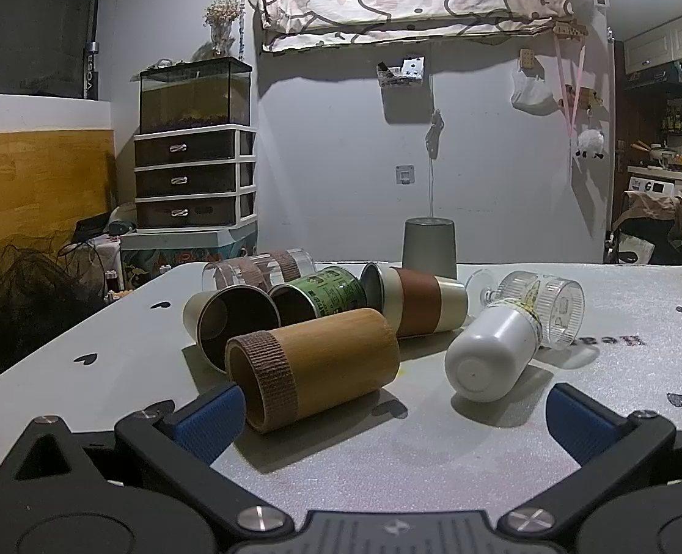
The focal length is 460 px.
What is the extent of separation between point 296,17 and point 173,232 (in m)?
0.737

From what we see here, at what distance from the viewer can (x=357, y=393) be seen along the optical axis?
0.352m

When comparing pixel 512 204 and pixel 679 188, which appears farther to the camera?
pixel 679 188

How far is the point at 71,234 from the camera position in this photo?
125.3 centimetres

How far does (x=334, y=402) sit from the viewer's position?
0.337 metres

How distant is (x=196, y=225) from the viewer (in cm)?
125.5

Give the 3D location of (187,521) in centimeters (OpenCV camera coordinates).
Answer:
(-2.4, 3.7, 6.0)

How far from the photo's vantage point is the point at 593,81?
1.167 m

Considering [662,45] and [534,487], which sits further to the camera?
[662,45]

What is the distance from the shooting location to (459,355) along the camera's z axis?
343 mm

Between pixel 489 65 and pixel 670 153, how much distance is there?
238.0 cm

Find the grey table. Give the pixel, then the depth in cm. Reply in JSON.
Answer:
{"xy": [672, 324], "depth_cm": 46.2}

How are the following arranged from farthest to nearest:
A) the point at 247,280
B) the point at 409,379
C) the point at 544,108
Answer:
the point at 544,108, the point at 247,280, the point at 409,379

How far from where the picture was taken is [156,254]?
3.999 ft

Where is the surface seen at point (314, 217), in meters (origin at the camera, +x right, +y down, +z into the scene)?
(-0.085, -0.188, 1.432)

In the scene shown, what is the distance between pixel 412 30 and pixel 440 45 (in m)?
0.099

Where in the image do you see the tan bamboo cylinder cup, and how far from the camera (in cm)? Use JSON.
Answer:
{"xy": [315, 366], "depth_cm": 32.0}

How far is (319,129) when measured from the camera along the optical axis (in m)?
1.359

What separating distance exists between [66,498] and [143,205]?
1345 mm
